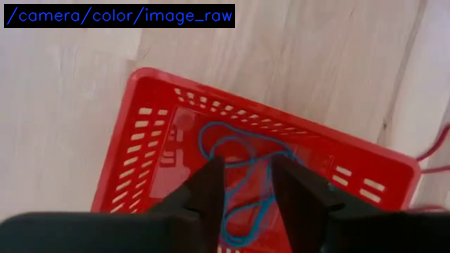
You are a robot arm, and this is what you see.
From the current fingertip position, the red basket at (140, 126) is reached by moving 5.5 cm left, 1.5 cm up and 1.6 cm forward.
